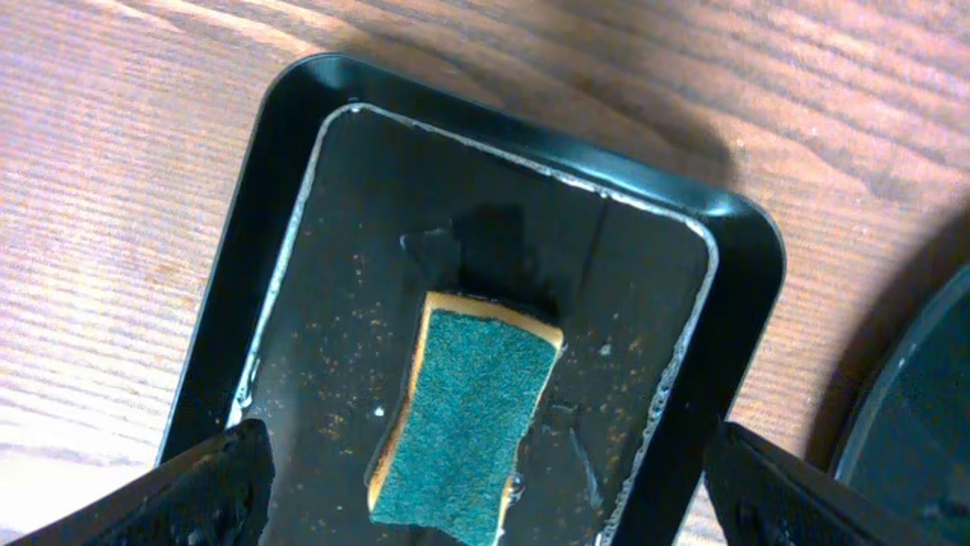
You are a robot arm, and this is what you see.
the rectangular tray seen at column 305, row 228 separation from fingertips - 14.2 centimeters.
the sponge seen at column 463, row 417 distance from fingertips - 9.5 centimeters.
